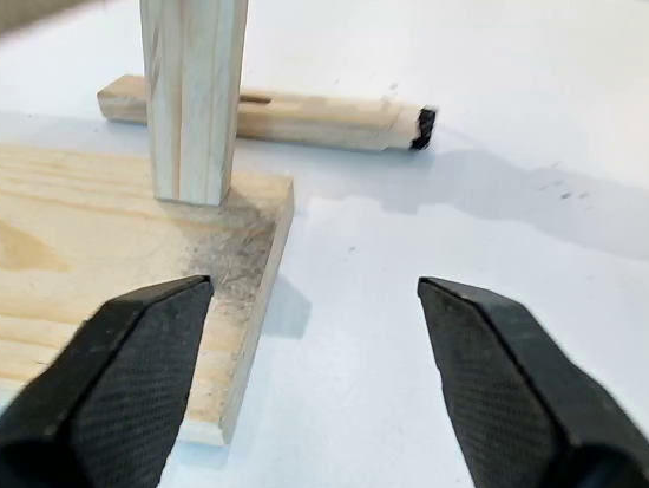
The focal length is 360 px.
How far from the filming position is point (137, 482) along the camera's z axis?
0.199 feet

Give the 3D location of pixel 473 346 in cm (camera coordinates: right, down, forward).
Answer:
(2.9, 2.0, 7.0)

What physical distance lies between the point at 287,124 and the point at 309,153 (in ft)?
0.08

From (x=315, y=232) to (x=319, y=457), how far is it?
11.9cm

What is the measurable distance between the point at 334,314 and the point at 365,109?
154 millimetres

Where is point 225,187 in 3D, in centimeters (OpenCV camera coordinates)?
(-5.3, -3.0, 19.2)

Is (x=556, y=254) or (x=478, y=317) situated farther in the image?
(x=556, y=254)

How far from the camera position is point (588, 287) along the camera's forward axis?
0.639ft

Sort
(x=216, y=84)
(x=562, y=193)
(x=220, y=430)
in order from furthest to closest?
(x=562, y=193) > (x=216, y=84) > (x=220, y=430)

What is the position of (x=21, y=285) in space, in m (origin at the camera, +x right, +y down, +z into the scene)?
(-0.133, 0.018, 0.152)

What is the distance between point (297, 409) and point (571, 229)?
0.632ft

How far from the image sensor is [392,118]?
0.829ft

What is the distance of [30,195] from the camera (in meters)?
0.19

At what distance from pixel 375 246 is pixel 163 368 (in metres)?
0.15

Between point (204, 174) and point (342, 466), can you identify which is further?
point (204, 174)

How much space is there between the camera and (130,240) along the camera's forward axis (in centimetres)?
17.2

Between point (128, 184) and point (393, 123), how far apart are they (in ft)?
0.56

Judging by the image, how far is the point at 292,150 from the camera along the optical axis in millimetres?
262

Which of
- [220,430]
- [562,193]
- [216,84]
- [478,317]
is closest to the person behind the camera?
[478,317]

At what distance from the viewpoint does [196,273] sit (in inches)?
6.26

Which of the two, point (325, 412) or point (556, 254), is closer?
point (325, 412)

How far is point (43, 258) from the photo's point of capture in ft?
0.53

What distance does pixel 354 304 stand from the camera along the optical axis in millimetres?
184
